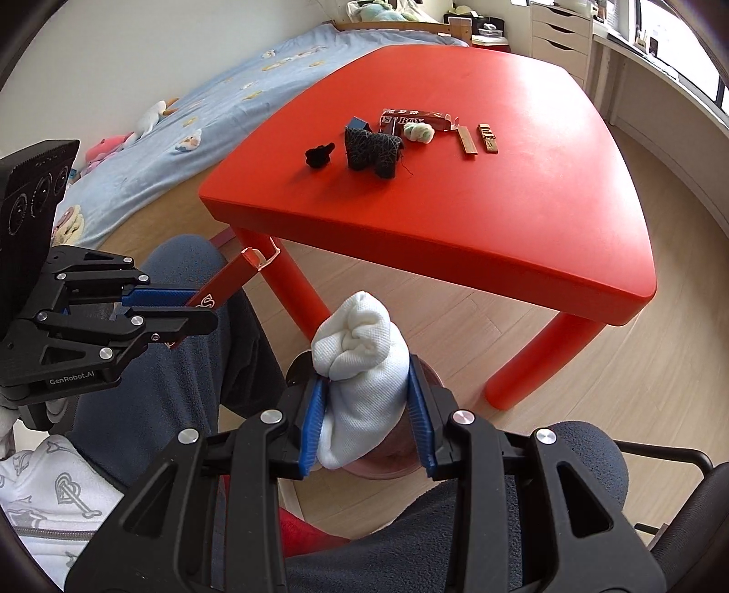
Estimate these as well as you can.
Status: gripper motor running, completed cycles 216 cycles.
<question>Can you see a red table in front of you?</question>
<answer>Yes, there is.</answer>
<question>How far from the camera would you say the bed seen at (x=182, y=109) is (centimeters)? Round it. Number only.</question>
<answer>96</answer>
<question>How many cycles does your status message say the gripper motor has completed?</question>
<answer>216 cycles</answer>
<question>What's the depth to the point seen at (x=238, y=278) (centimeters)? Round it. Number only.</question>
<answer>15</answer>
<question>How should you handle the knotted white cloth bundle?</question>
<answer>Grip it gently but securely around its middle.</answer>
<question>For my depth test, please say which of point (x=358, y=93) and the white cloth wad seen at (x=360, y=364) is the farther object.</question>
<answer>point (x=358, y=93)</answer>
<question>depth of point (x=363, y=514)
In centimeters, please. Round it. Number only.</question>
<answer>47</answer>
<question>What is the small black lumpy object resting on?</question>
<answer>On the red tabletop.</answer>
